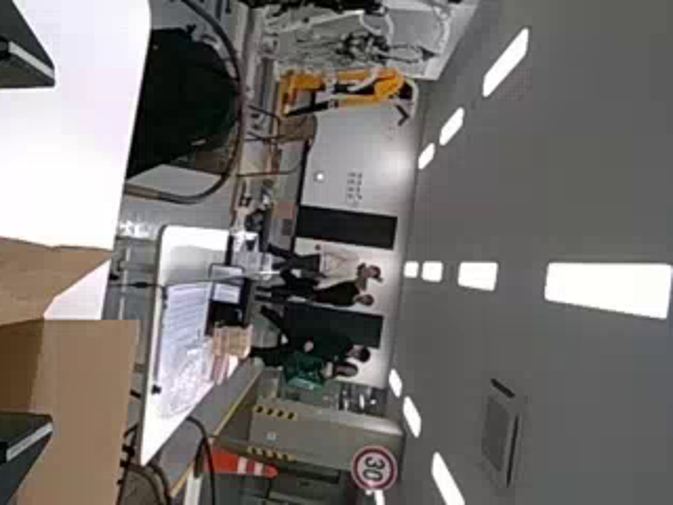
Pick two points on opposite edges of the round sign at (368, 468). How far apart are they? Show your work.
True size ≈ 44.5 cm
Edges: (352, 468), (396, 468)
Size in pixels = 396 - 352 = 44 px
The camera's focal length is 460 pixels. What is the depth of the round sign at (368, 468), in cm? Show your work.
Distance from the camera = focal length · true size / size in pixels = 460 · 44.5 / 44 = 465.2 cm
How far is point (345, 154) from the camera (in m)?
9.79
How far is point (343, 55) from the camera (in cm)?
365.8
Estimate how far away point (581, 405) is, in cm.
276.4
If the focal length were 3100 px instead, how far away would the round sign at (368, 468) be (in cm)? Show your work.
Distance from the camera = focal length · true size / size in pixels = 3100 · 44.5 / 44 = 3135.2 cm
